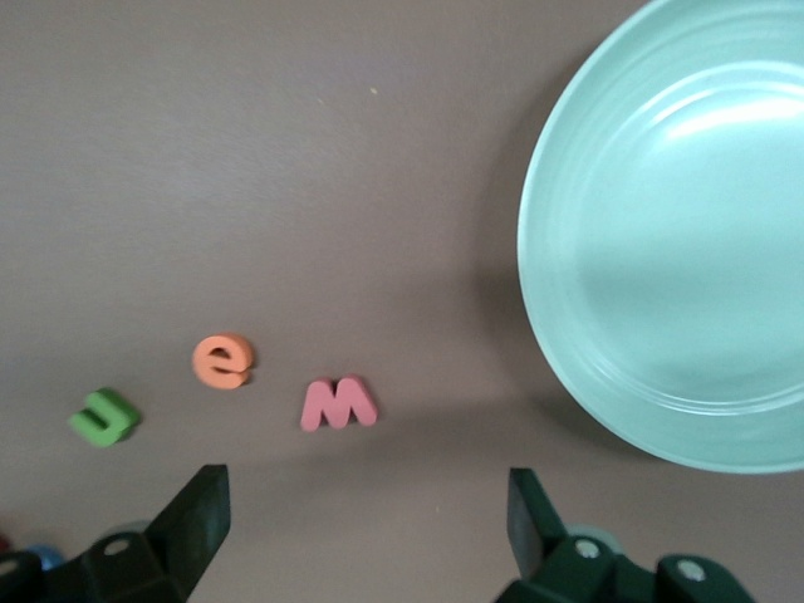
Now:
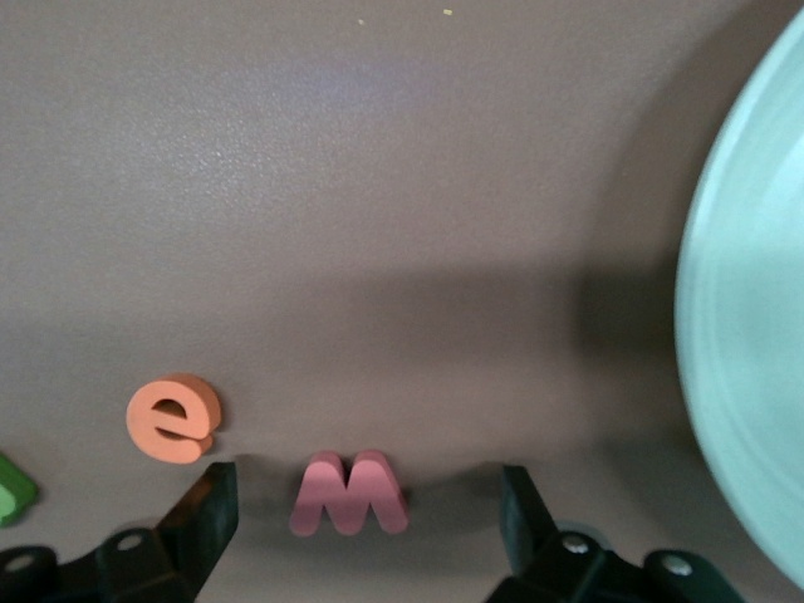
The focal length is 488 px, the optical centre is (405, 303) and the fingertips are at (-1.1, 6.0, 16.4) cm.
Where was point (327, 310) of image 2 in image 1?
[314, 286]
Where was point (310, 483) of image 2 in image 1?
[312, 397]
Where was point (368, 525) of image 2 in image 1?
[351, 421]
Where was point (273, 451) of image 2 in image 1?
[287, 378]
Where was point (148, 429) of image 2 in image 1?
[207, 368]
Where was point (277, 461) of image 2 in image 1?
[290, 385]
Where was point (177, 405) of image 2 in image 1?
[224, 351]
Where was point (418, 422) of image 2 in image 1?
[379, 354]
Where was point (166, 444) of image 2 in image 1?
[219, 377]
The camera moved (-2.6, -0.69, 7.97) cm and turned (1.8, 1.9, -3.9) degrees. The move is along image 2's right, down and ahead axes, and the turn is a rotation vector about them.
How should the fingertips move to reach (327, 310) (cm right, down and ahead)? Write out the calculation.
Same point in image 1: (314, 286)
Lens distortion: small
Without the rotation = (314, 286) rotated by (-1.8, -1.9, 3.9) degrees = (298, 295)
Disparity in x = 298 - 327 = -29 px
Pixels from centre = 298 - 405 = -107 px
Depth = (focal length * move right - pixels from centre * move ahead) / disparity = (488 * (-2.6) - (-107) * 7.97) / (-29) = (-1268.8 - (-852.79)) / (-29) = -416.01 / (-29) = 14.3 cm
Right of the camera = (x - centre x) * depth / focal length = (327 - 405) * 14.3 / 488 = -2.3 cm
Down from the camera = (y - centre y) * depth / focal length = (310 - 303) * 14.3 / 488 = 0.2 cm
Offset = (right, down, depth) - fingertips = (-2.3, 0.2, 14.3) - (-1.1, 6.0, 16.4) = (-1.2, -5.8, -2.1) cm
Would the fingertips close on that exact spot? no
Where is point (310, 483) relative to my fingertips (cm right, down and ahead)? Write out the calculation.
Same point in image 1: (312, 397)
Lens distortion: small
Without the rotation = (312, 397) rotated by (-1.8, -1.9, 3.9) degrees = (288, 407)
Disparity in y = 407 - 483 = -76 px
Pixels from centre = 407 - 303 = 104 px
Depth = (focal length * move down - pixels from centre * move ahead) / disparity = (488 * (-0.69) - 104 * 7.97) / (-76) = (-336.72 - 828.88) / (-76) = -1165.6 / (-76) = 15.3 cm
Right of the camera = (x - centre x) * depth / focal length = (310 - 405) * 15.3 / 488 = -3.0 cm
Down from the camera = (y - centre y) * depth / focal length = (483 - 303) * 15.3 / 488 = 5.6 cm
Offset = (right, down, depth) - fingertips = (-3.0, 5.6, 15.3) - (-1.1, 6.0, 16.4) = (-1.9, -0.4, -1.1) cm
Would the fingertips close on that exact spot? yes
